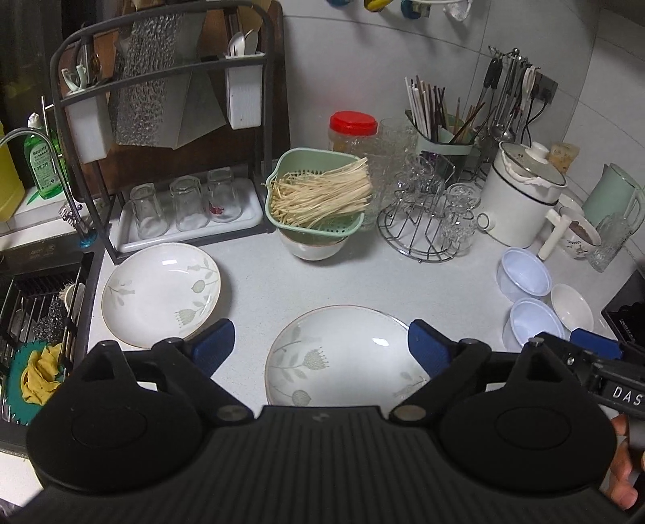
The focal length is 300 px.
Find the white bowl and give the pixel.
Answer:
(573, 308)

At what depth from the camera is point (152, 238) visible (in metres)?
0.47

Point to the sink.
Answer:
[36,323]

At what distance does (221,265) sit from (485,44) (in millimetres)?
778

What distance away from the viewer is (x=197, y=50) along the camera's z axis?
0.29 metres

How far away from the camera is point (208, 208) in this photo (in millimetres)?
514

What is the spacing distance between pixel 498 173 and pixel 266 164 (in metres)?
0.45

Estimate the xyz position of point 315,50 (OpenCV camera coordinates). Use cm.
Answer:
(-1.3, -37.7, 46.7)

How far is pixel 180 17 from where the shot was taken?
242 millimetres

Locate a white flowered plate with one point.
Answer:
[343, 355]

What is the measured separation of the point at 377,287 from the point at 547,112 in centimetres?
91.7

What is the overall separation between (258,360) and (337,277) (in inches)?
7.14

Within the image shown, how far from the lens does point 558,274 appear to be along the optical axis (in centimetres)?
52.8

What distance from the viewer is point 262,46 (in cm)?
32.0

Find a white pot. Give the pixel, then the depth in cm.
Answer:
[524, 202], 49.0 cm

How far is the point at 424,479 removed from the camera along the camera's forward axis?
0.04 m

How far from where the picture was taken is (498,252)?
55.5 cm

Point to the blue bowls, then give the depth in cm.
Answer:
[524,276], 50.2 cm

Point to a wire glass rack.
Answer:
(427, 218)

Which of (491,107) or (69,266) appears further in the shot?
(491,107)

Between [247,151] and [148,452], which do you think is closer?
[148,452]

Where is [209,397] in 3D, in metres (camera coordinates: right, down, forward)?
(-0.028, 0.035, 0.065)

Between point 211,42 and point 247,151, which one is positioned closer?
point 211,42
